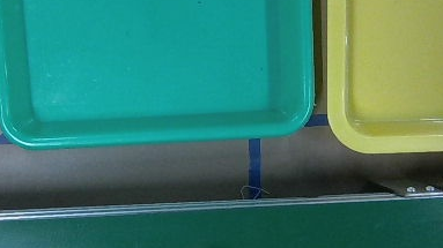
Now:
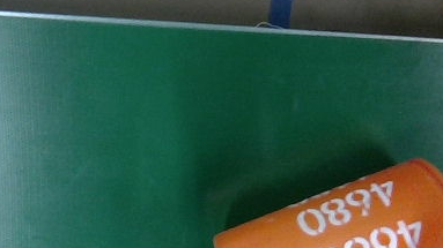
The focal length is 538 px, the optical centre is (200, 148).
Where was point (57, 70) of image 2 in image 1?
[144, 236]
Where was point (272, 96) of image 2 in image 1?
[249, 237]
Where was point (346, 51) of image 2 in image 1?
[282, 212]
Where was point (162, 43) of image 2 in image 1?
[193, 218]
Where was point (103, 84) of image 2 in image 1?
[166, 240]
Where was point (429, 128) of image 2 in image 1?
[331, 244]
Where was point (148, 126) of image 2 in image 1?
out of view
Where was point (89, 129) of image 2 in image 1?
out of view
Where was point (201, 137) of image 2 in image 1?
out of view
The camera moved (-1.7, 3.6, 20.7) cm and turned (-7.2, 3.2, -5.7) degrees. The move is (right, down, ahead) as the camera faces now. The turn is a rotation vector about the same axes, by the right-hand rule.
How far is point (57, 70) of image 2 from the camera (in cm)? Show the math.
In image 1: (144, 236)
Lens distortion: small
Corrected for the turn = (144, 236) rotated by (7.2, -3.2, 5.7) degrees = (109, 161)
Shift in y = 161 − 70 = 91 px
Pixels from centre = 161 − 148 = 13 px
Depth = (focal length × move down − pixels from centre × move ahead) ÷ shift = (538 × 3.6 − 13 × 20.7) ÷ 91 = (1936.8 − 269.1) ÷ 91 = 1667.7 ÷ 91 = 18.3 cm
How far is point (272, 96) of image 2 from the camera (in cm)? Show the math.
In image 1: (249, 237)
Lens distortion: small
Corrected for the turn = (249, 237) rotated by (7.2, -3.2, 5.7) degrees = (213, 171)
Shift in y = 171 − 96 = 75 px
Pixels from centre = 171 − 148 = 23 px
Depth = (focal length × move down − pixels from centre × move ahead) ÷ shift = (538 × 3.6 − 23 × 20.7) ÷ 75 = (1936.8 − 476.1) ÷ 75 = 1460.7 ÷ 75 = 19.5 cm
